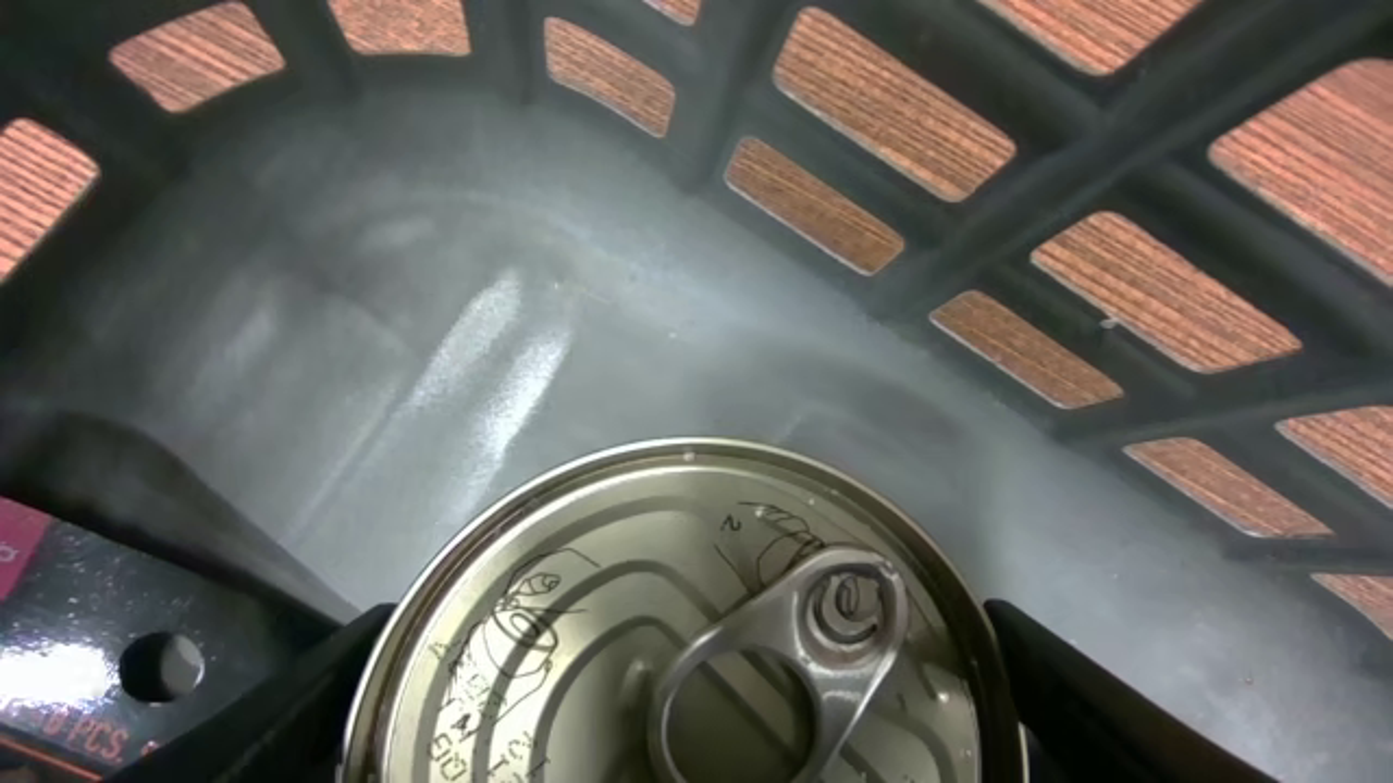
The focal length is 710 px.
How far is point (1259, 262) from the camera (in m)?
0.063
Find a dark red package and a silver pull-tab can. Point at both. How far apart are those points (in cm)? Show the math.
Dark red package: pixel (90, 651), depth ≈ 9.4 cm
Silver pull-tab can: pixel (651, 610), depth ≈ 7.6 cm
Difference in the image plane ≈ 7.8 cm
Depth difference = 9.4 - 7.6 = 1.8 cm
Total distance = √(difference in the image plane² + depth difference²) = √(7.8² + 1.8²) = 8.0 cm
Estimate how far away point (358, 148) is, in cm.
10.7
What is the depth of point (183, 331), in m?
0.104
